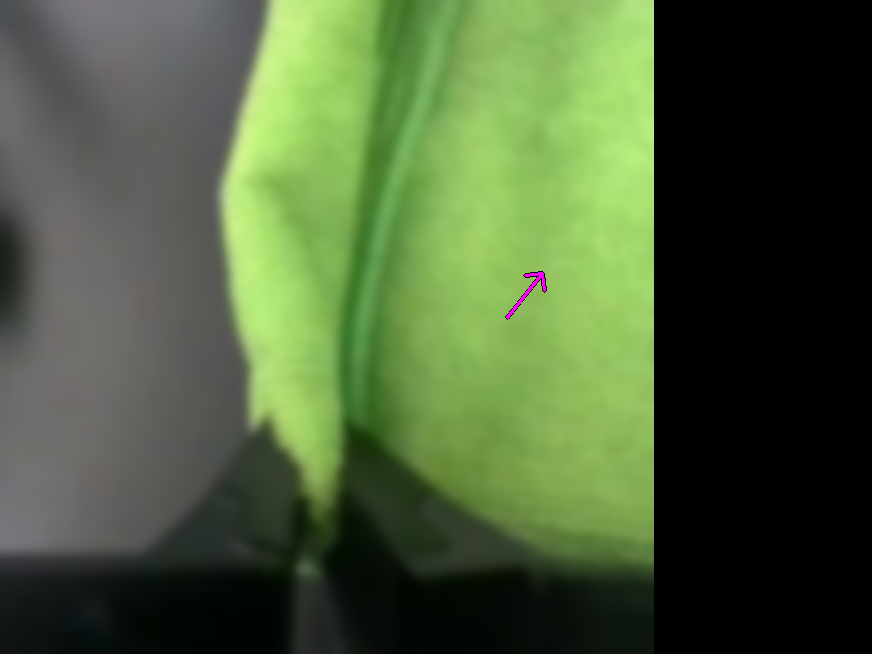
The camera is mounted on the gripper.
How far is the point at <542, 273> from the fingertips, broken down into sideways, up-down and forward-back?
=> 0.039 m right, 0.029 m up and 0.001 m forward
